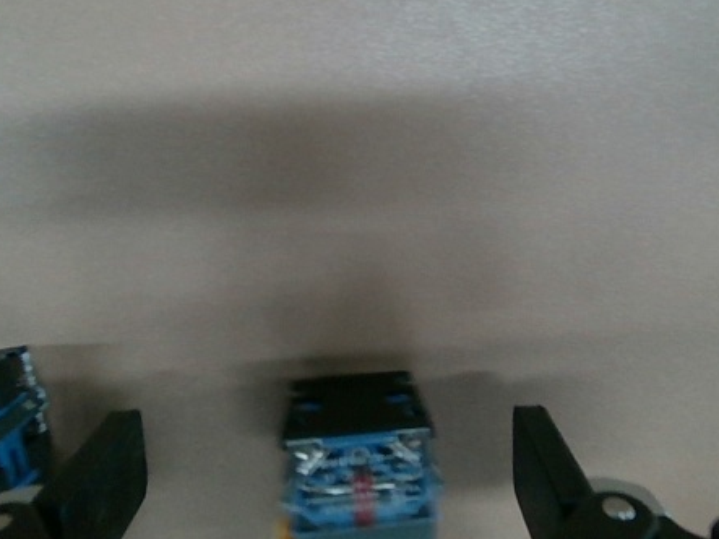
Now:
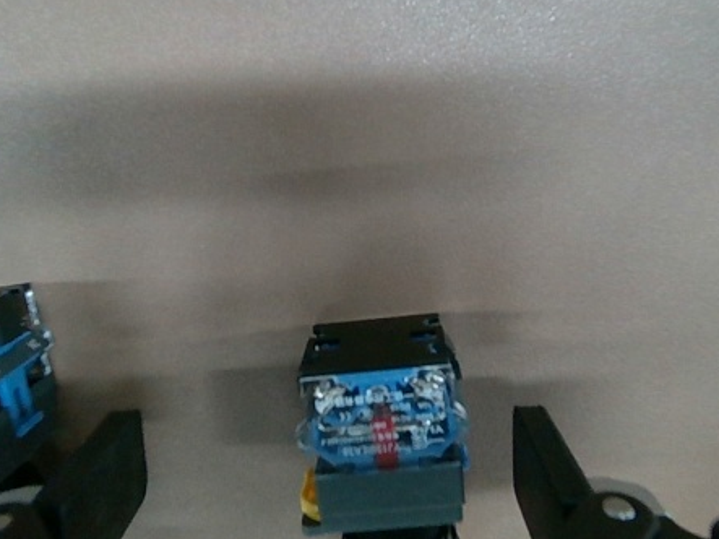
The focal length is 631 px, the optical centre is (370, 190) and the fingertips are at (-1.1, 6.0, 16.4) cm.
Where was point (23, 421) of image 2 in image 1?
[19, 480]
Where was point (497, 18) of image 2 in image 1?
[488, 37]
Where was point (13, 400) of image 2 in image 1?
[10, 460]
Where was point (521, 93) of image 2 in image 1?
[512, 113]
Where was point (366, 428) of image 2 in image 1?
[348, 488]
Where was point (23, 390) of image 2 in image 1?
[19, 449]
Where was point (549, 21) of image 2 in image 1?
[540, 40]
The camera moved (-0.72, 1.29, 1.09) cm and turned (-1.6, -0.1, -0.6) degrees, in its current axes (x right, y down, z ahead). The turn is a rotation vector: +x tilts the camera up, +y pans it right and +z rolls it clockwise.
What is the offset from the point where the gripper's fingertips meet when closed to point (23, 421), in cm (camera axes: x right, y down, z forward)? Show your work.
Match in image 1: (19, 480)
Lens distortion: small
With the camera's turn undone = (19, 480) rotated by (1.6, 0.1, 0.6) degrees = (22, 455)
Disparity in y = 455 - 421 = 34 px
Pixels from centre = 455 - 190 = 265 px
Depth = (focal length × move down - pixels from centre × move ahead) / disparity = (631 × 1.29 - 265 × 1.09) / 34 = (813.99 - 288.85) / 34 = 525.14 / 34 = 15.4 cm
Right of the camera = (x - centre x) × depth / focal length = (23 - 370) × 15.4 / 631 = -8.5 cm
Down from the camera = (y - centre y) × depth / focal length = (421 - 190) × 15.4 / 631 = 5.6 cm
Offset = (right, down, depth) - fingertips = (-8.5, 5.6, 15.4) - (-1.1, 6.0, 16.4) = (-7.4, -0.4, -1.0) cm
Between the fingers? no
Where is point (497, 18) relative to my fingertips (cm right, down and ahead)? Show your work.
Match in image 1: (488, 37)
Lens distortion: small
With the camera's turn undone = (488, 37) rotated by (1.6, 0.1, 0.6) degrees = (492, 19)
Disparity in x = 492 - 497 = -5 px, too small to triangulate
Depth by eye ≈ 14.6 cm
Right of the camera = (x - centre x) × depth / focal length = (497 - 370) × 14.6 / 631 = 2.9 cm
Down from the camera = (y - centre y) × depth / focal length = (18 - 190) × 14.6 / 631 = -4.0 cm
Offset = (right, down, depth) - fingertips = (2.9, -4.0, 14.6) - (-1.1, 6.0, 16.4) = (4.0, -10.0, -1.8) cm
Between the fingers? no
